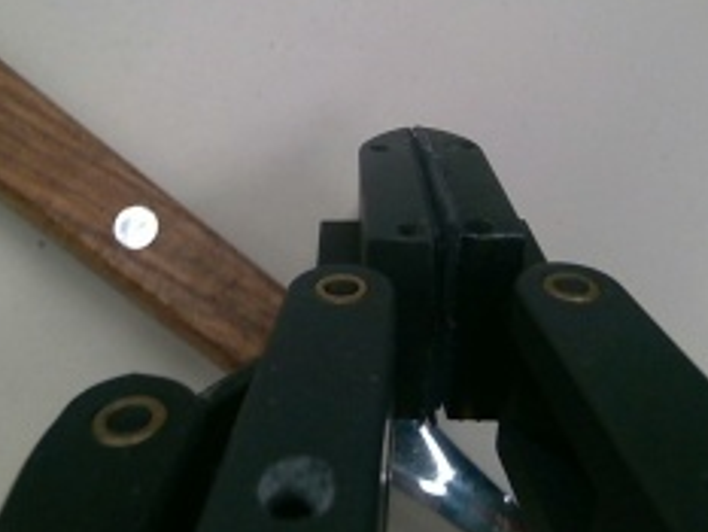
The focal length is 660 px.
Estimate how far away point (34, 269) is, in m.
0.099
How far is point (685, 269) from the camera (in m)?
0.134
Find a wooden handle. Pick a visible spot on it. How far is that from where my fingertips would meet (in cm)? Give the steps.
Where the fingertips would meet: at (405, 188), depth ≈ 11.2 cm
Wooden handle: at (7, 132), depth ≈ 9.3 cm
Ahead = object depth − fingertip depth = 9.3 − 11.2 = -1.9 cm
Right of the fingertips ≈ -5.8 cm
Down from the fingertips ≈ -0.8 cm
Straight-line distance = √(ahead² + right² + down²) = √((-1.9)² + (-5.8)² + (-0.8)²) = 6.2 cm
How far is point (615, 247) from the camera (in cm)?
13.1
